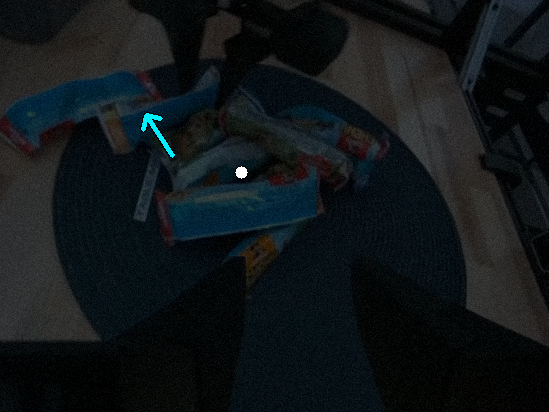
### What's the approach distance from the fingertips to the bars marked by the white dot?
20.8 cm

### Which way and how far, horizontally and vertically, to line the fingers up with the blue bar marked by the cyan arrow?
left by 11.0 cm, then up by 2.5 cm

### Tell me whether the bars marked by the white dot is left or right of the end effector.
left

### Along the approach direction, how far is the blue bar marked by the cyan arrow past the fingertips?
21.3 cm

